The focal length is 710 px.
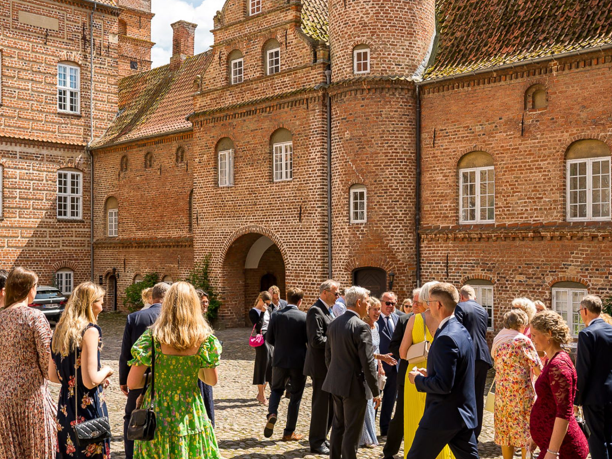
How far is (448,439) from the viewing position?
5.50 m

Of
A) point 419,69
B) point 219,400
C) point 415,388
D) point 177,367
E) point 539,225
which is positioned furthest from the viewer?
point 419,69

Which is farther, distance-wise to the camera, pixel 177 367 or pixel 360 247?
pixel 360 247

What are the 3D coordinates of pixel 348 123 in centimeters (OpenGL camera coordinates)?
(115, 280, -1880)

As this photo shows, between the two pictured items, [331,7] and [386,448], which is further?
[331,7]

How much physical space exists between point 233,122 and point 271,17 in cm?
337

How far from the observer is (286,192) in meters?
20.4

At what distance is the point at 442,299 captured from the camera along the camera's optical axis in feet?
18.3

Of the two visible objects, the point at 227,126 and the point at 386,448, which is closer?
the point at 386,448

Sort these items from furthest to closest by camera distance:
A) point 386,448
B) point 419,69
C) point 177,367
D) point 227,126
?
point 227,126 → point 419,69 → point 386,448 → point 177,367

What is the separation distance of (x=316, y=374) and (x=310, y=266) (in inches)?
454

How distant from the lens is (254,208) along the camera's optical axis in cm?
2145

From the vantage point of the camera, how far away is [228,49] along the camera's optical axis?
22.7m

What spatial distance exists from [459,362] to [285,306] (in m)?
3.95

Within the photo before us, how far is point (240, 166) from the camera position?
22.0m

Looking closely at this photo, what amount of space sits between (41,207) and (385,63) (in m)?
16.7

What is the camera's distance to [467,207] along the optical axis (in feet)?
57.4

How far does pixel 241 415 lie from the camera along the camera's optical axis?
10210mm

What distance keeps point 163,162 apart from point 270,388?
60.6 ft

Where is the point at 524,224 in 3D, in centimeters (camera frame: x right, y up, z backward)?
(511, 13, -1621)

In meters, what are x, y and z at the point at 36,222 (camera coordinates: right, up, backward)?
(-10.54, 0.25, -28.79)

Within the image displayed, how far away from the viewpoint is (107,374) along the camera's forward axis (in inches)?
205

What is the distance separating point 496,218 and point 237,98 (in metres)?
9.42
